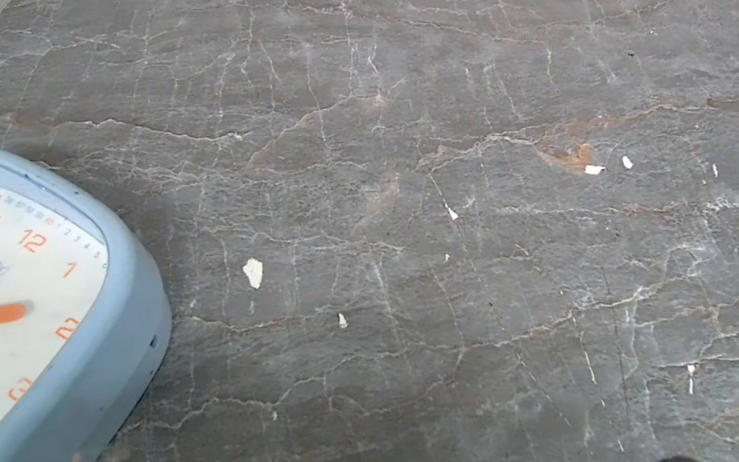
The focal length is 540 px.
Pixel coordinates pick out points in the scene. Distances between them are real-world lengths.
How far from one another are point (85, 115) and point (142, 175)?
42mm

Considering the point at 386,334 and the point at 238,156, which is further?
the point at 238,156

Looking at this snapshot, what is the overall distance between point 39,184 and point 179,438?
7.8cm

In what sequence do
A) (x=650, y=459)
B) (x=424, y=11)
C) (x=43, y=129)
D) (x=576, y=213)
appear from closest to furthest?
(x=650, y=459) < (x=576, y=213) < (x=43, y=129) < (x=424, y=11)

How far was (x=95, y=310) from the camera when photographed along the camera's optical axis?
13.7cm

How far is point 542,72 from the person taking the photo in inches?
8.94

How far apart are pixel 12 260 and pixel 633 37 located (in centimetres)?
25.1

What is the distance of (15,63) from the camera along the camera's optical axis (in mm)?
238

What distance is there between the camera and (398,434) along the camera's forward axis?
156 mm

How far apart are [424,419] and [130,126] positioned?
0.15m

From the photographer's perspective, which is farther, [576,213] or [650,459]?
[576,213]

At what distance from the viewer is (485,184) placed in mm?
198

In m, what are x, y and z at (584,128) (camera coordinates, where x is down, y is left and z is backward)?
(-0.039, -0.086, -0.211)

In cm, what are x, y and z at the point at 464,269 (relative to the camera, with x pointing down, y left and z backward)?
(1.1, -3.2, -18.1)

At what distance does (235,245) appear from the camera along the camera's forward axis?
0.19m

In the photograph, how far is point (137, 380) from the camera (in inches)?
6.18

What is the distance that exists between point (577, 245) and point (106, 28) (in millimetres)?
220

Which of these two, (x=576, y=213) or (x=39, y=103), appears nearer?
(x=576, y=213)

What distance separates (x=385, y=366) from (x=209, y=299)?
60 mm

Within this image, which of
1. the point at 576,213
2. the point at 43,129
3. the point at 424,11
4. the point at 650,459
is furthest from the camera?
the point at 424,11

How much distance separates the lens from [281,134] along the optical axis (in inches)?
8.31

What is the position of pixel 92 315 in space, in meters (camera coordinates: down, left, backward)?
(0.019, 0.067, -0.137)

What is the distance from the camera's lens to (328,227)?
19.0 centimetres
